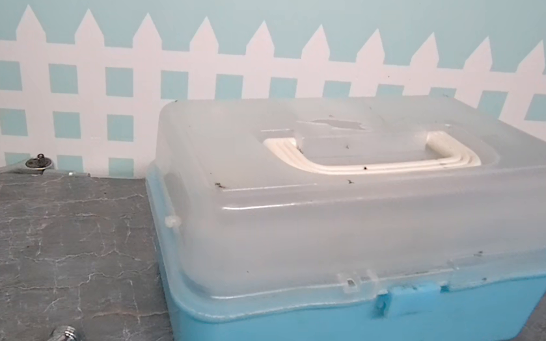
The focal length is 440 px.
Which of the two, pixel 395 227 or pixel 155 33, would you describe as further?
pixel 155 33

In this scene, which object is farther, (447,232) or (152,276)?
(152,276)

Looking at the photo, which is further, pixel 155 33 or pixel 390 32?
pixel 390 32

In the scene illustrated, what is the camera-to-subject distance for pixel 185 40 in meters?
0.45

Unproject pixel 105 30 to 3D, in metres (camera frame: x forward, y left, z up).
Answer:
(0.427, 0.172, 0.134)

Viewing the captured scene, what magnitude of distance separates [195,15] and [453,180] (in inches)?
11.61

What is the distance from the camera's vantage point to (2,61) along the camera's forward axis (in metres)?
0.42

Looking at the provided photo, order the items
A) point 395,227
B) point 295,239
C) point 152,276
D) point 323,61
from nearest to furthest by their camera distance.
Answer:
point 295,239 → point 395,227 → point 152,276 → point 323,61

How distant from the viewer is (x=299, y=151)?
27.1cm

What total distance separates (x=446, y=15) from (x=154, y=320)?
0.41 m

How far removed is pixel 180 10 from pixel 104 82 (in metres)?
0.11

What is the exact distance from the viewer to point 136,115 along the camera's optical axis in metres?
0.47

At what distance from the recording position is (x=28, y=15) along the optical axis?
40.5 cm

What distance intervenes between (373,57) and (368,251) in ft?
0.98

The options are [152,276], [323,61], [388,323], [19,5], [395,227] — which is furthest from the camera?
[323,61]

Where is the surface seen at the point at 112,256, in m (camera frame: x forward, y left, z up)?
(0.344, 0.133, -0.067)

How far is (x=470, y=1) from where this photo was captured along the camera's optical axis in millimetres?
492

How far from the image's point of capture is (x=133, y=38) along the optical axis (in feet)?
1.43

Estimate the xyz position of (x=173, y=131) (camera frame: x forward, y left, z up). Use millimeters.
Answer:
(268, 63, 23)

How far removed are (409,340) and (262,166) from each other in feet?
0.49

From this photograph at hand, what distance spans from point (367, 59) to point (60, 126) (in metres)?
0.34

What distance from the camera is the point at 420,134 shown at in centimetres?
31.2

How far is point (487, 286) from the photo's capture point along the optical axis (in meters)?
0.29
